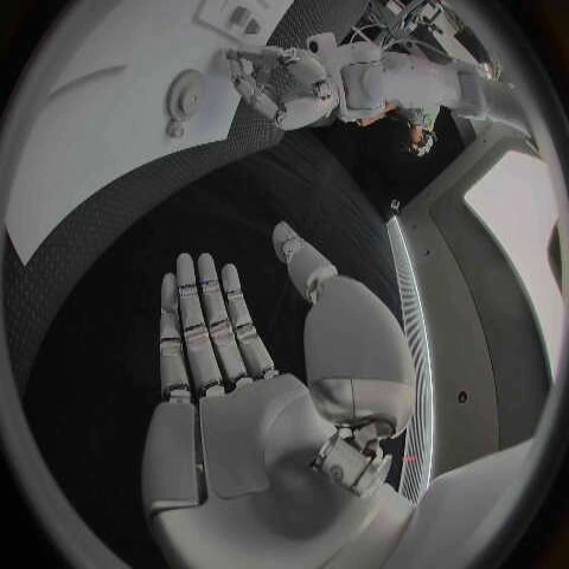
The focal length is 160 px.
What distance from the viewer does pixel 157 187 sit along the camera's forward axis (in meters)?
0.209

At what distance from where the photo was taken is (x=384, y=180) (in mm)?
2294

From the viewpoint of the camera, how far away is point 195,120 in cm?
18.2

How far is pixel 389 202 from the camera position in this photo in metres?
2.454

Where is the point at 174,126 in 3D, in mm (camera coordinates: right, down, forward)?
(-143, -172, 148)

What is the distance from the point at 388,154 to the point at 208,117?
3063 millimetres

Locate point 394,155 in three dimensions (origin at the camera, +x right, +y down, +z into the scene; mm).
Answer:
(1925, -1731, 1943)

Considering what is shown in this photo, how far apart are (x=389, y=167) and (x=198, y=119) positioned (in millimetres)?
3150

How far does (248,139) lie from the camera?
41.0 cm

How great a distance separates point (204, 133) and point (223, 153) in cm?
13.1

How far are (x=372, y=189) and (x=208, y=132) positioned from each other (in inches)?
124.39

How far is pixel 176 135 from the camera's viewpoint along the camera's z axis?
0.155m

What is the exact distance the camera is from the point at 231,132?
0.315 m

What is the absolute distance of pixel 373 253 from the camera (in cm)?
173.0

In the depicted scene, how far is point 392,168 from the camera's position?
82.37 inches

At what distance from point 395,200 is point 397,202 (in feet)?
0.170

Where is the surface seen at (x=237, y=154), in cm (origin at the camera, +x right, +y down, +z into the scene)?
(-12.8, -31.7, 41.7)
